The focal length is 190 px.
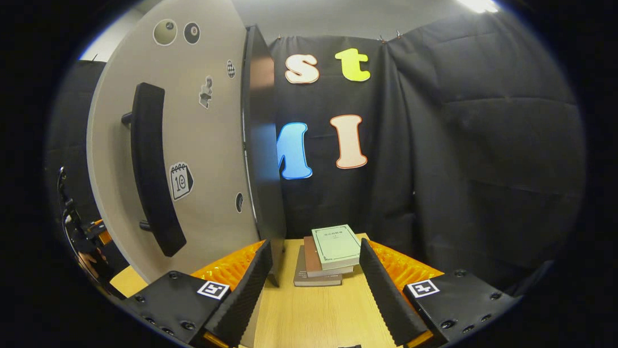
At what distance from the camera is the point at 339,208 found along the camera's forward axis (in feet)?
2.89

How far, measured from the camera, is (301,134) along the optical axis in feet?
2.76

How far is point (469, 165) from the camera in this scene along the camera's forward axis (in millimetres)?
493

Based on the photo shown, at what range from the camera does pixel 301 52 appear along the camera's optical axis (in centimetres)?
80.3

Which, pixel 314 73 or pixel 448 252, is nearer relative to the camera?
pixel 448 252

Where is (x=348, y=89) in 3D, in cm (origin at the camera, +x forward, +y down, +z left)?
(82.4, -49.3, -20.2)

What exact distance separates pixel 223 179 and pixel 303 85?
757 mm

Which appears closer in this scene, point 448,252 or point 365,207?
point 448,252

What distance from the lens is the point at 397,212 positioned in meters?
0.81

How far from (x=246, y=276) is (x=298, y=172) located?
2.534 ft

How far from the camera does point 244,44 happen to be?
32.4cm

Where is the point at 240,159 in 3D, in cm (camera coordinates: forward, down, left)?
(36.3, -3.4, 14.5)

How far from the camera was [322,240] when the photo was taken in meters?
0.66

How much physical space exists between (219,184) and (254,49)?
394mm

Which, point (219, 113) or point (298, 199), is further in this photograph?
point (298, 199)

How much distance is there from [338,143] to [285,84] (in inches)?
17.40

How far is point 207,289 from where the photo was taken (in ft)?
0.20
